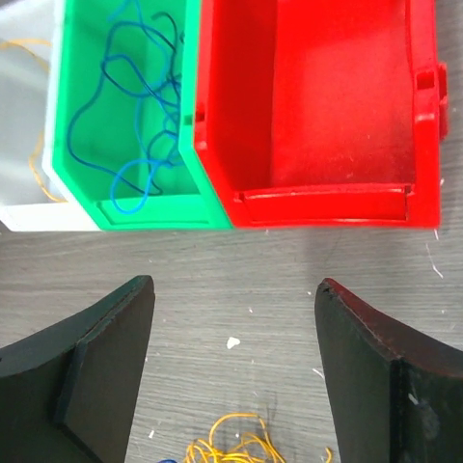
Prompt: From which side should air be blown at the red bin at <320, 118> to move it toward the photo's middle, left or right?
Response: Right

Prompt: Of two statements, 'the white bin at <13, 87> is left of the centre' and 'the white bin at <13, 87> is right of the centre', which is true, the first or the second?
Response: The first

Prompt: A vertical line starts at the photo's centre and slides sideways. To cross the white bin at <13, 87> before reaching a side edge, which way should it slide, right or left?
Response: Left

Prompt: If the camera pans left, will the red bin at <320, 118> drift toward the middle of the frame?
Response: No

